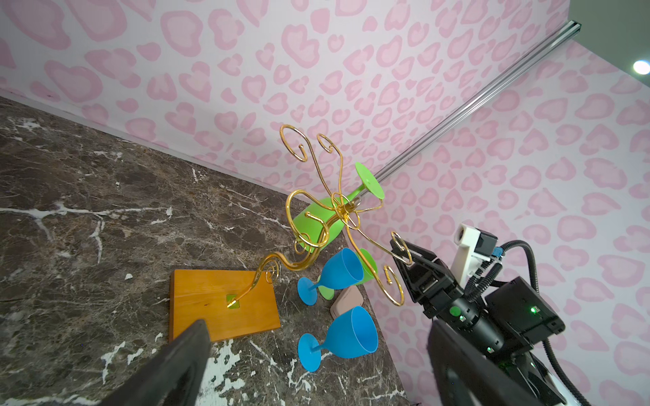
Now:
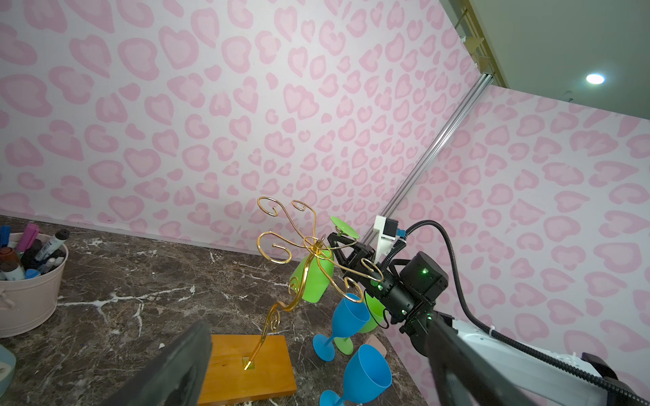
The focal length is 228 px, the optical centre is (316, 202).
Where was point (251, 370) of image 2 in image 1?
[235, 309]
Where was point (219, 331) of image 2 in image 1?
[200, 264]
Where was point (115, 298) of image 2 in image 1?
[62, 210]
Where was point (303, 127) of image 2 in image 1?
[337, 28]
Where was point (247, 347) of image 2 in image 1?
[231, 284]
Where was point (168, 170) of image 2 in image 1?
[139, 40]
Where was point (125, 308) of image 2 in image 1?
[78, 224]
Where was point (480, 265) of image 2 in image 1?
hidden
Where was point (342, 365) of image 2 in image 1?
[322, 309]
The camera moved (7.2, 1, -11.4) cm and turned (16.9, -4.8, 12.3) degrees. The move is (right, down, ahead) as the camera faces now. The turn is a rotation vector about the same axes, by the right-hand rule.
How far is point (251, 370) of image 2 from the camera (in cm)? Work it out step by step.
Same point in image 1: (235, 309)
Lens distortion: small, but non-square pixels can throw off triangulation
Depth ≈ 48.3 cm
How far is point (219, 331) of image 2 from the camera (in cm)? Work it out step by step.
Same point in image 1: (200, 264)
Lens distortion: small, but non-square pixels can throw off triangulation
Depth ≈ 53.2 cm
